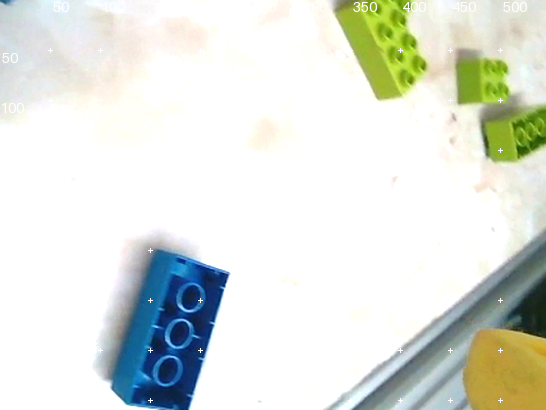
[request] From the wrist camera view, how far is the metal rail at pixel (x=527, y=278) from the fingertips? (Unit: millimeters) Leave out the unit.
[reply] 421
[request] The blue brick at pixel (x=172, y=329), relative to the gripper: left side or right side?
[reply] left
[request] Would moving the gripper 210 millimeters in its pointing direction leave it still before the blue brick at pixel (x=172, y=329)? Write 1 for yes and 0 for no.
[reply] 0
